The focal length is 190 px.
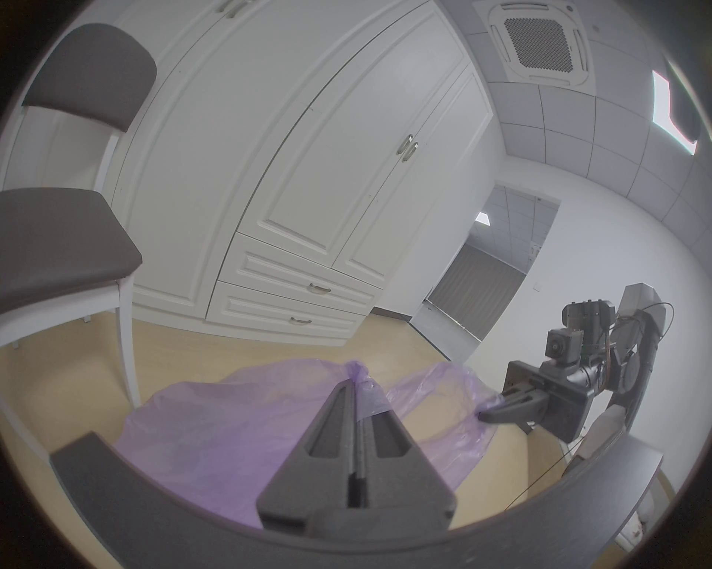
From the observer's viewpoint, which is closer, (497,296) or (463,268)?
(497,296)

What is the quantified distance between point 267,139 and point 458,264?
7.397m

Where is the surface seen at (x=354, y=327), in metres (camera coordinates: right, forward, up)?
(-0.010, 1.120, -0.245)

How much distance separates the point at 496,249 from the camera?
5.311m

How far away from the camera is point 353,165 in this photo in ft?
2.019

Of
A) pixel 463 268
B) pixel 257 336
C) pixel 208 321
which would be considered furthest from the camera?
pixel 463 268

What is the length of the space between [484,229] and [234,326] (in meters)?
6.167

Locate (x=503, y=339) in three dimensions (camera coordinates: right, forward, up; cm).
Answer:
(163.1, 175.4, -59.4)

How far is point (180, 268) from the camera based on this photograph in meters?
0.477

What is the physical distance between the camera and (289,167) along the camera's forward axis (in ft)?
1.686

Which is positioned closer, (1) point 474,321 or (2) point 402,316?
(2) point 402,316

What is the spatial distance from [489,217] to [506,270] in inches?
104.60

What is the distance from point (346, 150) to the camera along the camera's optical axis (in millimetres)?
573

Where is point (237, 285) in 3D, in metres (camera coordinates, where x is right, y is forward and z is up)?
(-0.423, 0.621, 0.000)

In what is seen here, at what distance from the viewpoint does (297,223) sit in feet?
2.067

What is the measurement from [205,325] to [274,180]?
59.7cm

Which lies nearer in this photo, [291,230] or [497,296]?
[291,230]

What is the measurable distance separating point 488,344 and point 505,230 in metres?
3.751

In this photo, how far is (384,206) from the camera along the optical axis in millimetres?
785

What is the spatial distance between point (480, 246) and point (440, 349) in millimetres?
5450

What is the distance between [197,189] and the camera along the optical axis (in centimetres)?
40.5

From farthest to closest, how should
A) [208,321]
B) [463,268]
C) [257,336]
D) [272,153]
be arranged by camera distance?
[463,268], [257,336], [208,321], [272,153]

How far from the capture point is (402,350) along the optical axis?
5.429 ft
